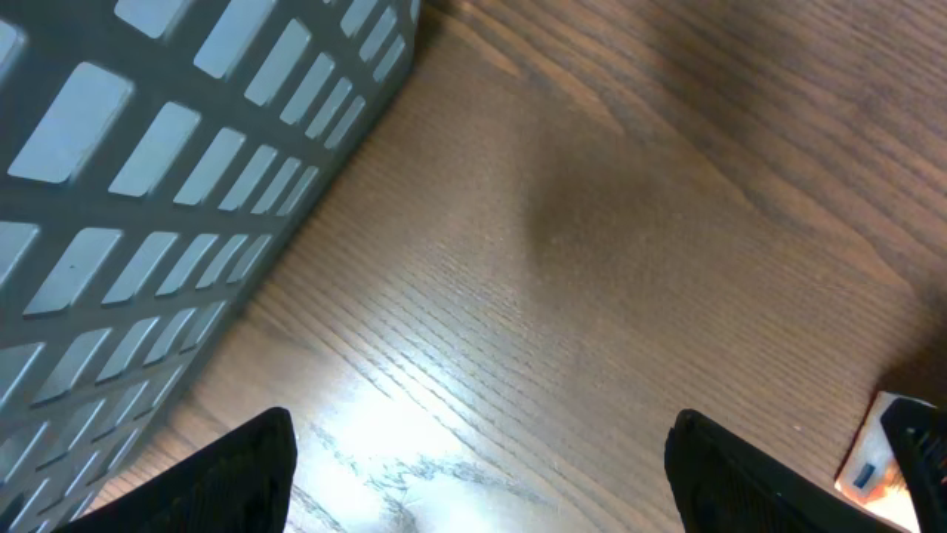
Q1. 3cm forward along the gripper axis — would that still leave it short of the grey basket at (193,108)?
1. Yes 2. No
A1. 1

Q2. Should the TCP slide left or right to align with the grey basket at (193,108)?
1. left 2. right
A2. 1

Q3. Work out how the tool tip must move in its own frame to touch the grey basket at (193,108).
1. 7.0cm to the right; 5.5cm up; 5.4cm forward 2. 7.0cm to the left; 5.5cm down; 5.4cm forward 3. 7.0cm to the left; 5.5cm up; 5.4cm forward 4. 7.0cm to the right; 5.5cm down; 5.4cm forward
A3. 3

